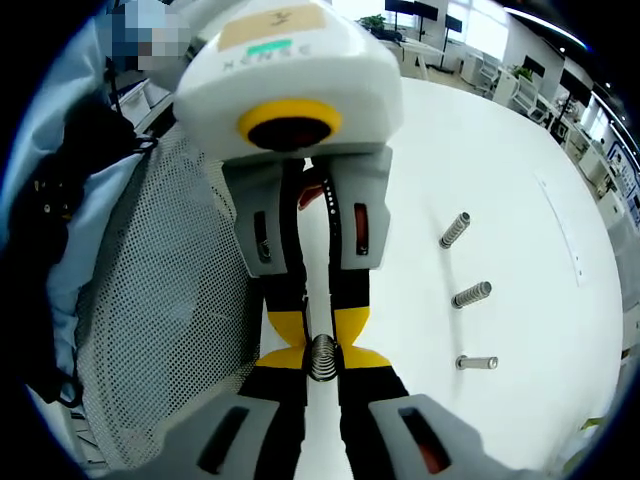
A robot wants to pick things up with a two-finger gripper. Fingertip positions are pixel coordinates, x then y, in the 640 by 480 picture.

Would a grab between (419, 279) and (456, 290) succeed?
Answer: No

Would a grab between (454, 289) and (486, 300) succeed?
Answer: Yes

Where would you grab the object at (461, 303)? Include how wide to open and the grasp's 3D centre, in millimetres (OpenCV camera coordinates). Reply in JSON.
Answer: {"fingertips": [[464, 279], [476, 312]], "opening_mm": 38, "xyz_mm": [150, 50, 175]}

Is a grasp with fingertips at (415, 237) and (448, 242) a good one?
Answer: No

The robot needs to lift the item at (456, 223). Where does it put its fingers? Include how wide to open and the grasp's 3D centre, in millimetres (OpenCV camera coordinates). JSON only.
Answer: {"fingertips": [[442, 220], [465, 243]], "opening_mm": 38, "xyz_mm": [149, -18, 209]}

